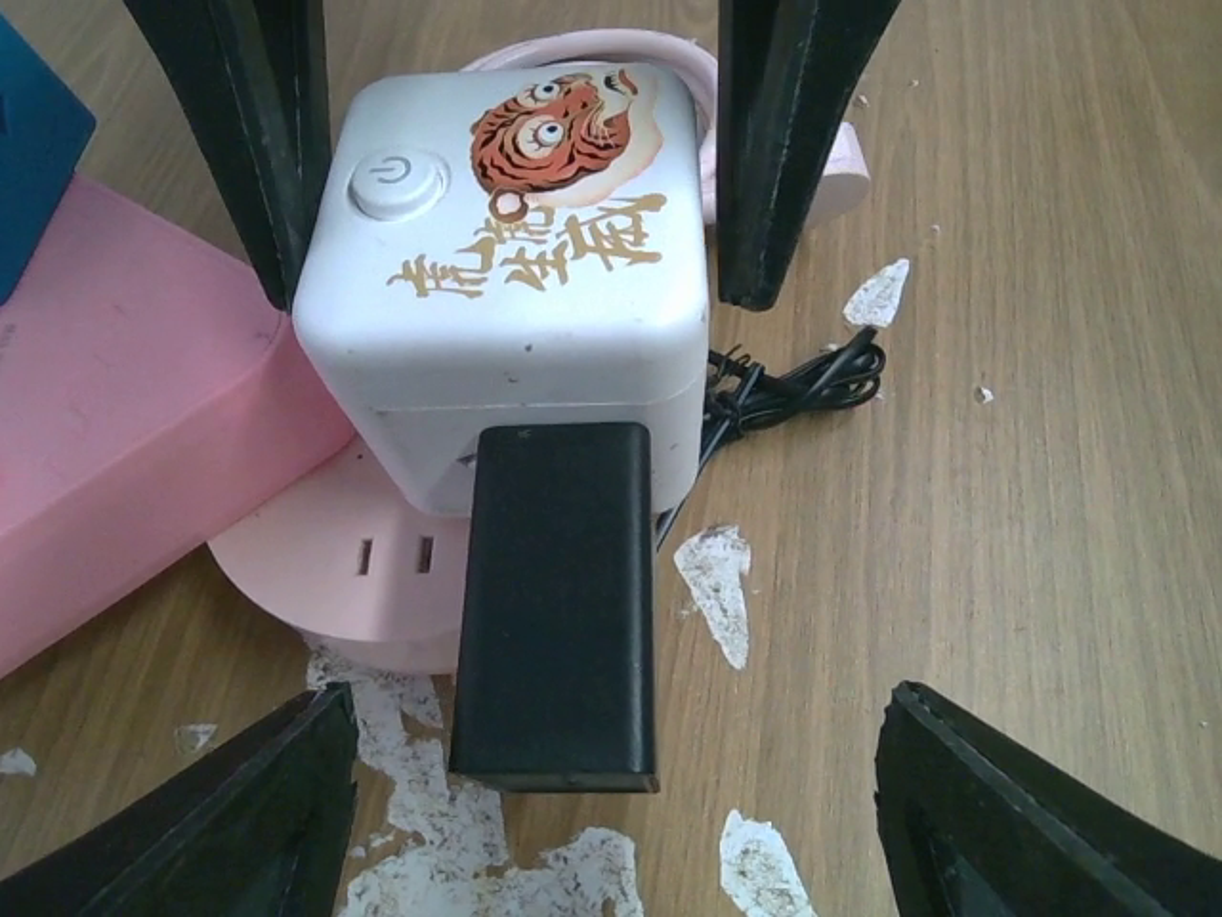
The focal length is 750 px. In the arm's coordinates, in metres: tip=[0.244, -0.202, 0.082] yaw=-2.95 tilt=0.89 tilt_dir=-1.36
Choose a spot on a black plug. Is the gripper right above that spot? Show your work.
Black plug: pixel (560, 610)
Spot straight below the gripper: (614, 735)
Gap right in the picture ≈ -0.006 m
Gap up in the picture ≈ 0.014 m
Picture right, in the arm's axes = (cos(yaw), sin(yaw)) = (cos(-2.95), sin(-2.95)) = (-0.982, -0.190)
Picture up, in the arm's axes = (-sin(yaw), cos(yaw)) = (0.190, -0.982)
Move = gap right × picture right + gap up × picture up = -0.006 × (-0.982, -0.190) + 0.014 × (0.190, -0.982) = (0.009, -0.013) m
Target = tip + move = (0.244, -0.202) + (0.009, -0.013) = (0.253, -0.215) m
Distance to move = √(0.009² + (-0.013)²) = 0.016 m
Lined up (within 0.02 m)? 0.016 < 0.02, so yes
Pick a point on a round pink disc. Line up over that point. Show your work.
Round pink disc: pixel (306, 572)
Spot straight below the gripper: (614, 735)
Gap right in the picture ≈ -0.062 m
Gap up in the picture ≈ 0.036 m
Picture right, in the arm's axes = (cos(yaw), sin(yaw)) = (cos(-2.95), sin(-2.95)) = (-0.982, -0.190)
Picture up, in the arm's axes = (-sin(yaw), cos(yaw)) = (0.190, -0.982)
Move = gap right × picture right + gap up × picture up = -0.062 × (-0.982, -0.190) + 0.036 × (0.190, -0.982) = (0.068, -0.024) m
Target = tip + move = (0.244, -0.202) + (0.068, -0.024) = (0.312, -0.226) m
Distance to move = √(0.068² + (-0.024)²) = 0.072 m
Lined up before moving (within 0.02 m)? 0.072 ≥ 0.02, so no
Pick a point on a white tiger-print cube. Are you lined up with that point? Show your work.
White tiger-print cube: pixel (508, 213)
Spot straight below the gripper: (614, 735)
Gap right in the picture ≈ -0.013 m
Gap up in the picture ≈ 0.065 m
Picture right, in the arm's axes = (cos(yaw), sin(yaw)) = (cos(-2.95), sin(-2.95)) = (-0.982, -0.190)
Picture up, in the arm's axes = (-sin(yaw), cos(yaw)) = (0.190, -0.982)
Move = gap right × picture right + gap up × picture up = -0.013 × (-0.982, -0.190) + 0.065 × (0.190, -0.982) = (0.025, -0.061) m
Target = tip + move = (0.244, -0.202) + (0.025, -0.061) = (0.269, -0.263) m
Distance to move = √(0.025² + (-0.061)²) = 0.066 m
Lined up (within 0.02 m)? 0.066 ≥ 0.02, so no
